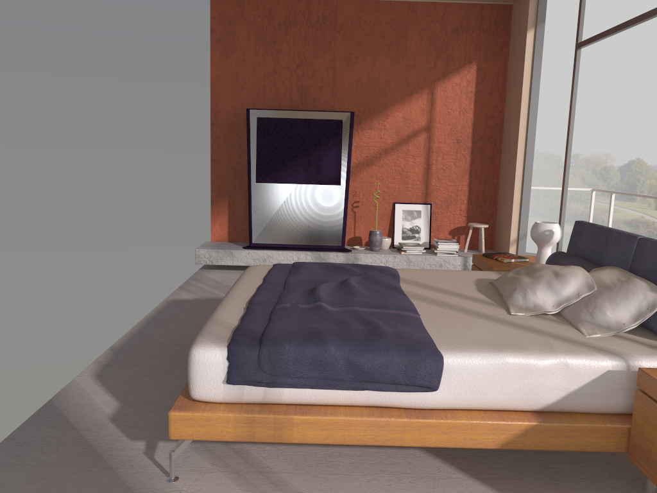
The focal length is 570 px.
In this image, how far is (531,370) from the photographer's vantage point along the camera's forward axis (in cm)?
235

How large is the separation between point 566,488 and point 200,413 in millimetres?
1567

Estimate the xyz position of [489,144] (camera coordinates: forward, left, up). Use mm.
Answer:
(6808, -1923, 1225)

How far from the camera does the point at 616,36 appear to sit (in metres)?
20.6

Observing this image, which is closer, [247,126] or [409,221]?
[247,126]

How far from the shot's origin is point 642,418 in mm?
2215

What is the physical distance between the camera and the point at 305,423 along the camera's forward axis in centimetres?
233

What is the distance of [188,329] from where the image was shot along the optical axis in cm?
439

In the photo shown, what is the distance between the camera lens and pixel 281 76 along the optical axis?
6.69m

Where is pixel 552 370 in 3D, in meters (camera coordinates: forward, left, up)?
(2.36, -0.93, -0.52)

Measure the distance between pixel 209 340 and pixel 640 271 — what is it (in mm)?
2333

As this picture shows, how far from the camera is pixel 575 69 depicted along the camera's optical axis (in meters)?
5.15

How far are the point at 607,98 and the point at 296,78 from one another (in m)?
18.2

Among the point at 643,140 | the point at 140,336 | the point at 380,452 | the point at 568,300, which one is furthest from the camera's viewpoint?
the point at 643,140

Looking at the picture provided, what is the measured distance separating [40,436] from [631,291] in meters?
2.91

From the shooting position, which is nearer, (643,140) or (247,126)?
(247,126)

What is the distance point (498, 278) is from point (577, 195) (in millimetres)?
20484

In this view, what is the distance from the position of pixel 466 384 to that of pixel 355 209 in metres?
4.69

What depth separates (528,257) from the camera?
4.76 metres

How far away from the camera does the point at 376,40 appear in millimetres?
6624

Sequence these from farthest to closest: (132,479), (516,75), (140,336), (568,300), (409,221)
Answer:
1. (409,221)
2. (516,75)
3. (140,336)
4. (568,300)
5. (132,479)

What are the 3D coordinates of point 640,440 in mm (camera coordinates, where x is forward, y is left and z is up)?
(2224, -1220, -759)
